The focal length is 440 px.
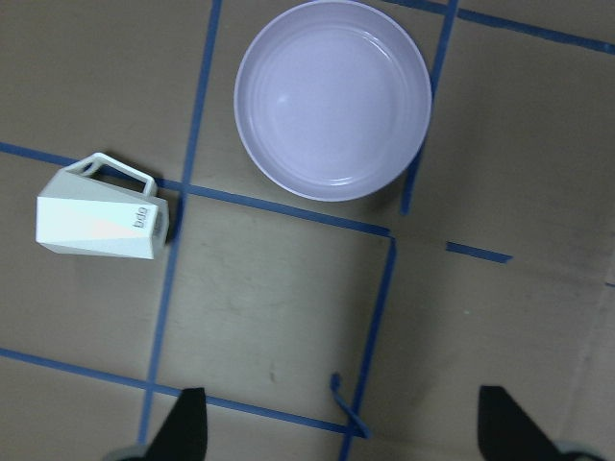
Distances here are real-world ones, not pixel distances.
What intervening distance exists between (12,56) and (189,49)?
193mm

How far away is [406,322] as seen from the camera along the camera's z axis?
506 millimetres

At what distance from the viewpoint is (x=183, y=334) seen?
515mm

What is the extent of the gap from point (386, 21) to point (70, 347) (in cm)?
50.2

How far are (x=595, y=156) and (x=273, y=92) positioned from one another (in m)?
0.351

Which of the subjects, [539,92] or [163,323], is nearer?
[539,92]

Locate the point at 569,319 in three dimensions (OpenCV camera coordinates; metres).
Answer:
(0.291, 0.101, 0.501)

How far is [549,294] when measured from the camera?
19.60 inches

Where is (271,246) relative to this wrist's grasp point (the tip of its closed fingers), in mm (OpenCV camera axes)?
(-57, -40, 338)

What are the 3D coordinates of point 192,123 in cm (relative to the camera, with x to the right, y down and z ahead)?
(-12.9, -11.5, 48.2)

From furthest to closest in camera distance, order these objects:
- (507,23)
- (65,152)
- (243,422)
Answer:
1. (243,422)
2. (65,152)
3. (507,23)

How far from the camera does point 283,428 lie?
527 millimetres

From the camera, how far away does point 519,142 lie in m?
0.476

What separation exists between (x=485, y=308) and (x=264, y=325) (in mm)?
251

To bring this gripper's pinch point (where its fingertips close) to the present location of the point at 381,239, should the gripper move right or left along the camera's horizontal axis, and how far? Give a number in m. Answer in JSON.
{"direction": "right", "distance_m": 0.066}

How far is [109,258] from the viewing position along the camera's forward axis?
1.657 feet

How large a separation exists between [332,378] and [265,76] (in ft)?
1.133

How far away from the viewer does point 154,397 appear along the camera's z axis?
52.6 centimetres

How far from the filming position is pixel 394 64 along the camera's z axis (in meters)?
0.458

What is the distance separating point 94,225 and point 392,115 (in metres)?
0.318

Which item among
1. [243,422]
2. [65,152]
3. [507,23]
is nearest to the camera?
[507,23]

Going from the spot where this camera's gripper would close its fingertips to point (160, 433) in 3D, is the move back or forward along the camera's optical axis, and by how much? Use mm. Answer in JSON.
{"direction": "back", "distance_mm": 45}

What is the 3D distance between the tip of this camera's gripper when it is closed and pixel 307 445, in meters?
0.419

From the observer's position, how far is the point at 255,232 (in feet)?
1.629

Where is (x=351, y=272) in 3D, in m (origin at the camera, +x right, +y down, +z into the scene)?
(0.044, 0.048, 0.500)

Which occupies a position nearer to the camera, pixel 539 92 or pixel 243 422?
pixel 539 92
